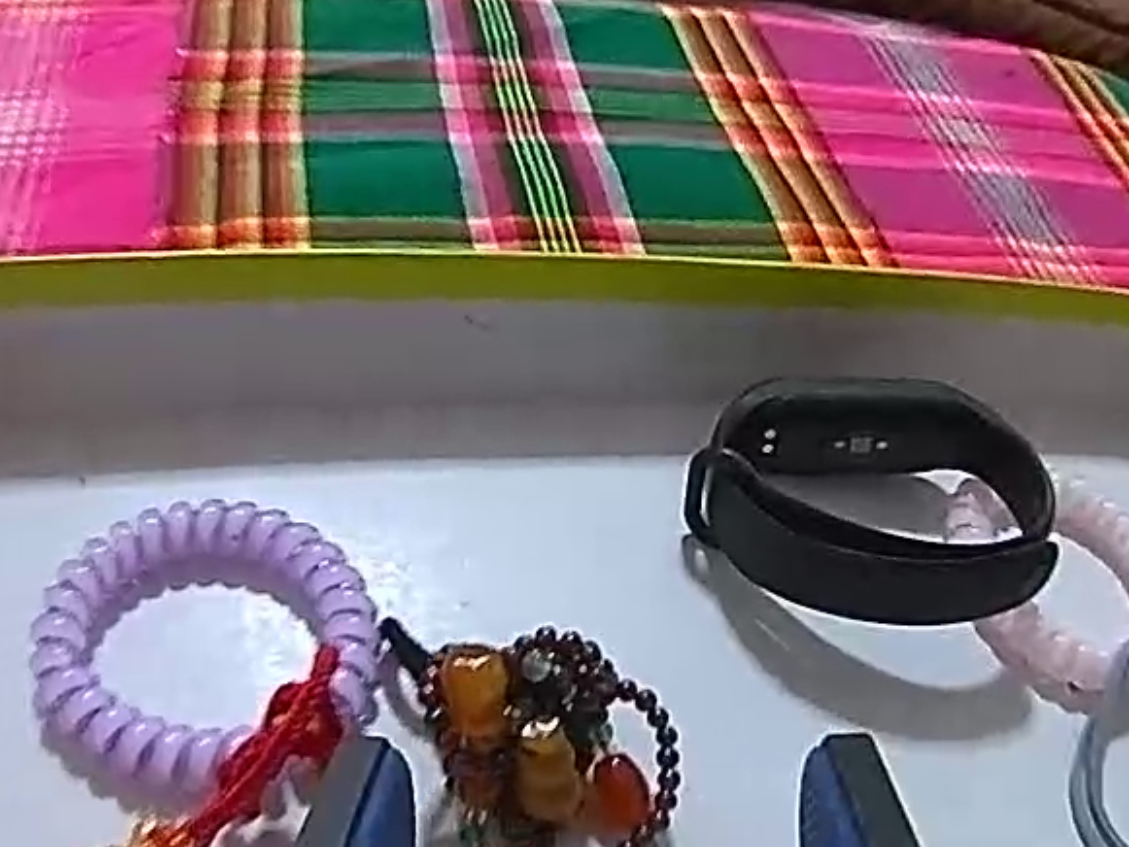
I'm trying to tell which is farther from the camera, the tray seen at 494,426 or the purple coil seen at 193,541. The tray.
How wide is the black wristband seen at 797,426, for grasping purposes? 2.7 in.
